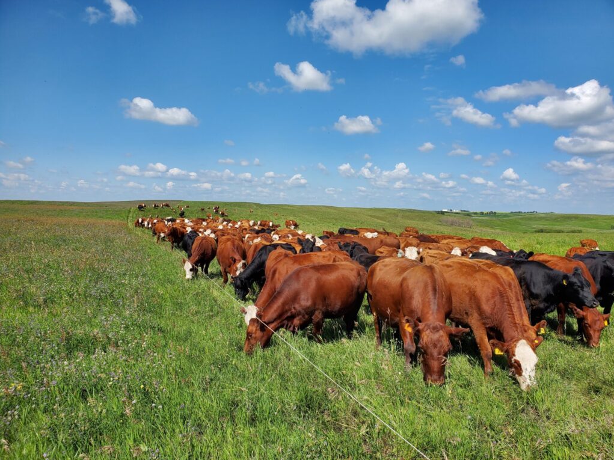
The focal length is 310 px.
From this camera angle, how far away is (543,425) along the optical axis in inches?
152

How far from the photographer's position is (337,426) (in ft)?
12.7

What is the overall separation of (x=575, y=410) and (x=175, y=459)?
5.02 m

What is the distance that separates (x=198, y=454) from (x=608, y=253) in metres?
13.2

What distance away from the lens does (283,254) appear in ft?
34.0

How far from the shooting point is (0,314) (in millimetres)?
6897

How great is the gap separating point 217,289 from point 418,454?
9.34 meters

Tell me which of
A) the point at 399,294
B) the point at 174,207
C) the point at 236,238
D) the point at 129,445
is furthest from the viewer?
the point at 174,207

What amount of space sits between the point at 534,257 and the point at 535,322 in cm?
326

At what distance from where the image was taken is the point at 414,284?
613 cm

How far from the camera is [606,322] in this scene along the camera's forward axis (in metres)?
6.84

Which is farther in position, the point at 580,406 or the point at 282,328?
the point at 282,328

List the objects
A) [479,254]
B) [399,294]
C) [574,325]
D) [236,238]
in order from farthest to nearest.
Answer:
[236,238]
[479,254]
[574,325]
[399,294]

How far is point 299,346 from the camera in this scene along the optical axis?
6.32 metres

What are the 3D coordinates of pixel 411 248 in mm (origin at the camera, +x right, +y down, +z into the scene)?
(4305, 761, 13019)

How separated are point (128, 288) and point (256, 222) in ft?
102

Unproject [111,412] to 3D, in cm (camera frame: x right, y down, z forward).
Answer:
(-240, 224, 387)

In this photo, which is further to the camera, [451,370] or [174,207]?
[174,207]

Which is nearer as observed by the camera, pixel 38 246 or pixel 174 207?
pixel 38 246

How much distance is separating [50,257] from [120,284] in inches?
241

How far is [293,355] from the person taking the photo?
19.1 feet

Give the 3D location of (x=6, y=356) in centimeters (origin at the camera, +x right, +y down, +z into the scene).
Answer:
(-478, 203, 502)

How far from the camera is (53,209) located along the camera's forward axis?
209 ft
